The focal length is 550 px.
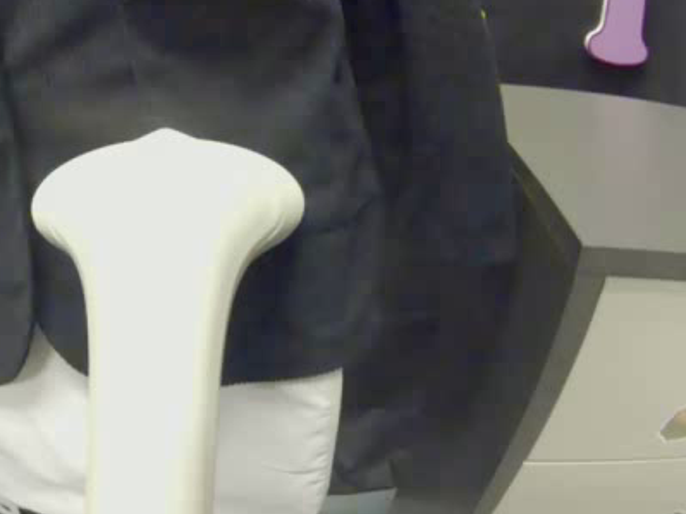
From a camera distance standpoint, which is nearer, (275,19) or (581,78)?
(275,19)

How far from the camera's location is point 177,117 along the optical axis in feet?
0.795

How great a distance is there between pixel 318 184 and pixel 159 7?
0.120 m

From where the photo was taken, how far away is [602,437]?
29.2 cm

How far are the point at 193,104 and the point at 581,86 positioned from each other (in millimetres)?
659

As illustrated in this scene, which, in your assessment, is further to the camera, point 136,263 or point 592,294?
point 592,294

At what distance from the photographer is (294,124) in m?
0.249

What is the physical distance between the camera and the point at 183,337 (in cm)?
13.1

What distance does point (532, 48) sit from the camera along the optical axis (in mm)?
671

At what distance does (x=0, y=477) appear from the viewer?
1.098 ft

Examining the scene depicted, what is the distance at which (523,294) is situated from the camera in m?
0.295

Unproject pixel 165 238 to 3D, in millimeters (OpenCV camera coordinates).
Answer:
(-48, -6, 147)

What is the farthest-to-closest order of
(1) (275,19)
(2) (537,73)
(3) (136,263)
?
(2) (537,73) → (1) (275,19) → (3) (136,263)

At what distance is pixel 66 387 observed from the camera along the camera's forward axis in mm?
294

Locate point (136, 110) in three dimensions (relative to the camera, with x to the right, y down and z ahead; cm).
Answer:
(-9.2, -8.1, 24.0)

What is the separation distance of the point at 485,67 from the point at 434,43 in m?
0.027

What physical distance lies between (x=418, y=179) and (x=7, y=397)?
29.1cm
